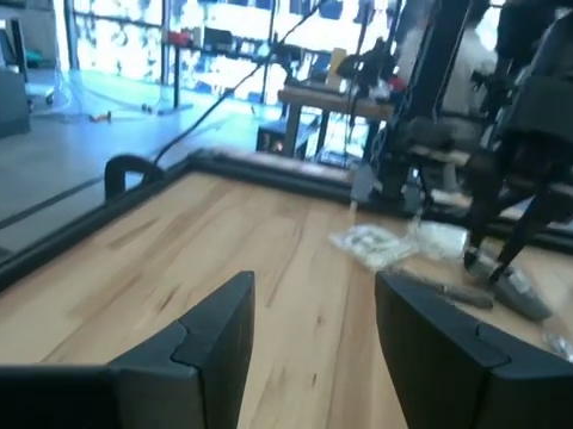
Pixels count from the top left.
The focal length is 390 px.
Query: depth of the surface at (562, 259)
I need it in cm. Roughly is fine.
Result: Approximately 61 centimeters
Query: Estimate how far from the lens the surface at (26, 199) is. I need it in cm. Roughly is fine.
Result: Approximately 230 centimeters
Query: Estimate how far the surface at (562, 259) lies from the surface at (429, 355) in the physical scene. I need it in cm. Roughly is fine.
Result: Approximately 68 centimeters
Query: The surface at (332, 288) vs the surface at (209, 314): is the first one nearer the camera?
Result: No
Query: Give the depth of the surface at (429, 355) relative to the camera. I need it in cm. Roughly is fine.
Result: Approximately 7 centimeters
Query: Quick one: how much further out is the surface at (192, 26) than the surface at (556, 51) in cm? Roughly is fine.
Result: Approximately 374 centimeters
Query: The surface at (556, 51) to the surface at (192, 26), how far in cm? Roughly is fine.
Result: Approximately 433 centimeters
